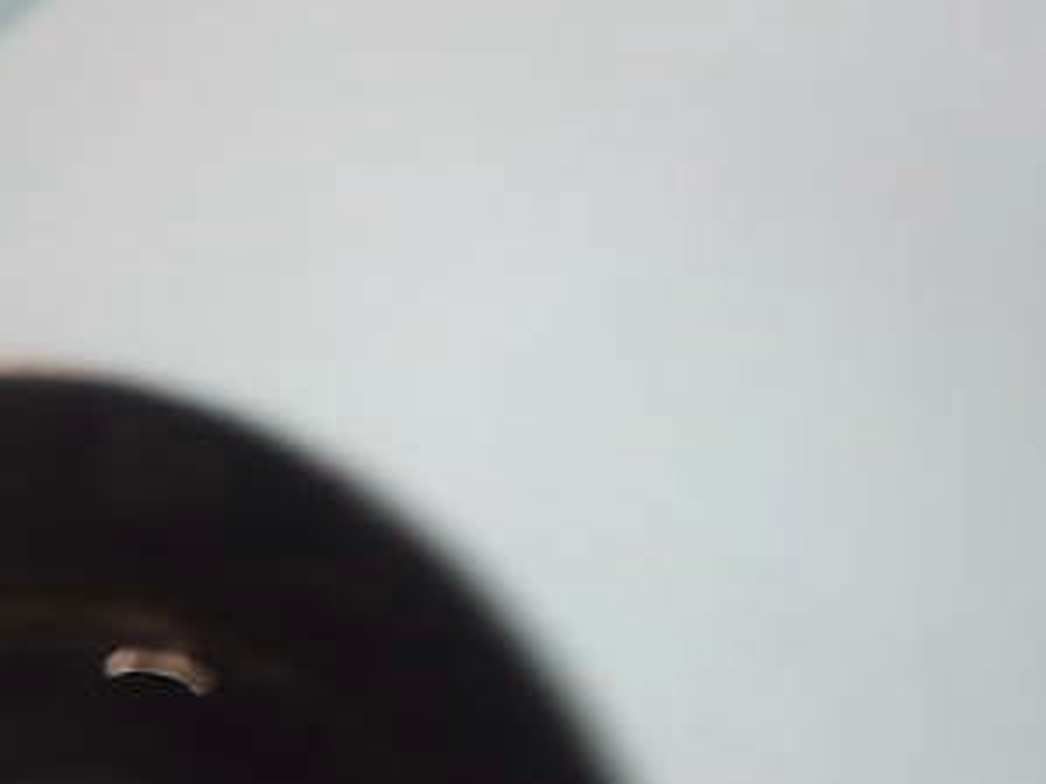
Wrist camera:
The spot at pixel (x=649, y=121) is 0 mm above the table.
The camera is 169 mm above the table.
